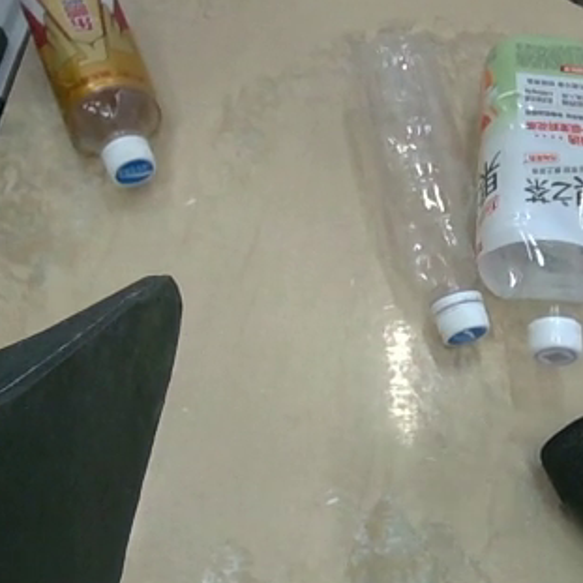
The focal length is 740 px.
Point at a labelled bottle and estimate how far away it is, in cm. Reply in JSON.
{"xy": [540, 182], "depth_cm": 43.4}
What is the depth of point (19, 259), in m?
0.459
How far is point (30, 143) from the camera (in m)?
0.513
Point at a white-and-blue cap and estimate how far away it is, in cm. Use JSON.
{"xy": [454, 317], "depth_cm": 42.6}
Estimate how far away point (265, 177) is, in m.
0.513
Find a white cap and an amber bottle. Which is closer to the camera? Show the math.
White cap: pixel (553, 338), depth ~ 40.0 cm
Amber bottle: pixel (83, 51), depth ~ 48.3 cm
Comparison: 40.0 < 48.3
Closer to the camera: white cap
